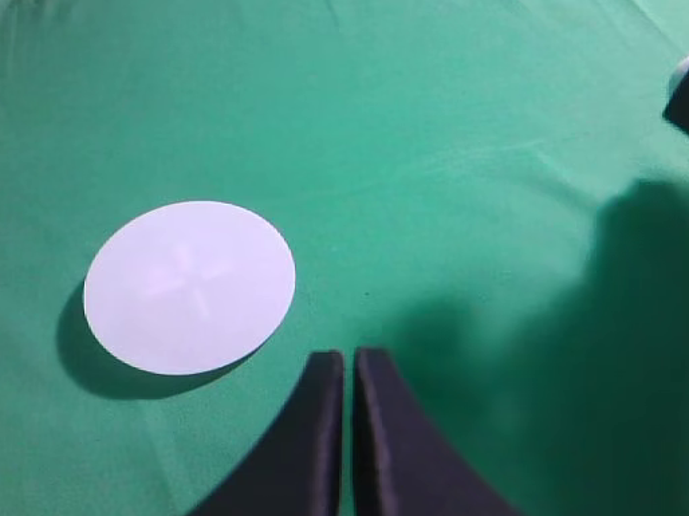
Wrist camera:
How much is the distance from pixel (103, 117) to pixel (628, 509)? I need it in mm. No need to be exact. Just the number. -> 420
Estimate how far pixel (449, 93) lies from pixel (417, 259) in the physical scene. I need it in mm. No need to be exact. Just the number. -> 149
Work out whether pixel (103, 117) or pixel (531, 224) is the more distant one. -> pixel (103, 117)
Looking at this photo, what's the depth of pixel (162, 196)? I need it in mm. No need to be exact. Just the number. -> 434
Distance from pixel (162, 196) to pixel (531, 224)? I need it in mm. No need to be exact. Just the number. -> 235
